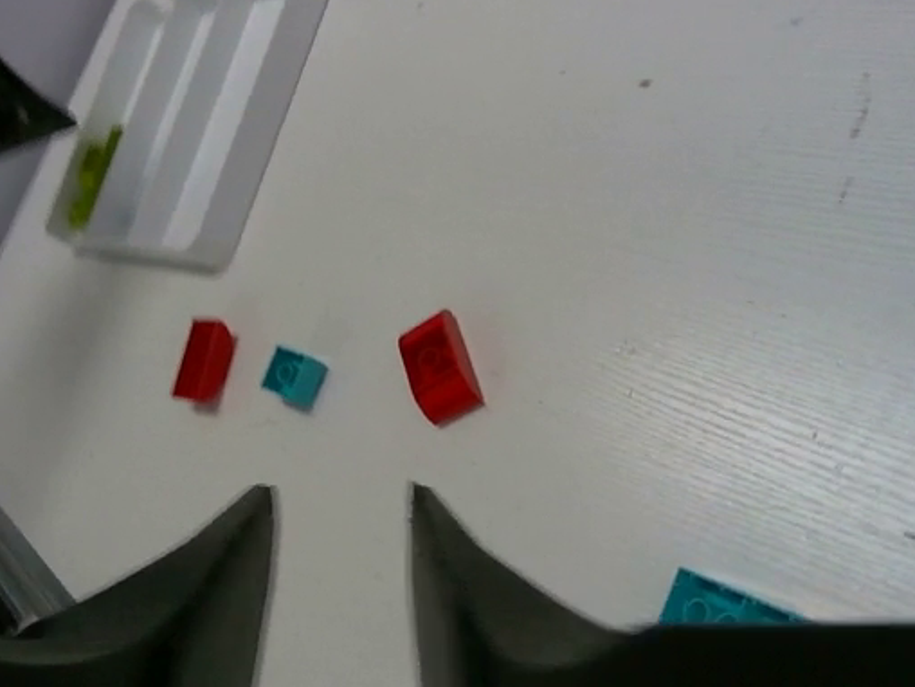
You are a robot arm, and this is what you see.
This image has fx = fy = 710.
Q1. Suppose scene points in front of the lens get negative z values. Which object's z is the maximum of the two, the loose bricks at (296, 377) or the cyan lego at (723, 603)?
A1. the cyan lego

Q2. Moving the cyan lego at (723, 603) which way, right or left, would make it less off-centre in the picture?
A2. left

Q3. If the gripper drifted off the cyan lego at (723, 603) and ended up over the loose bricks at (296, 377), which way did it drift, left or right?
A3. left

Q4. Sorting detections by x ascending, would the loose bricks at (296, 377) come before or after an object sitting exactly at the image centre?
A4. before

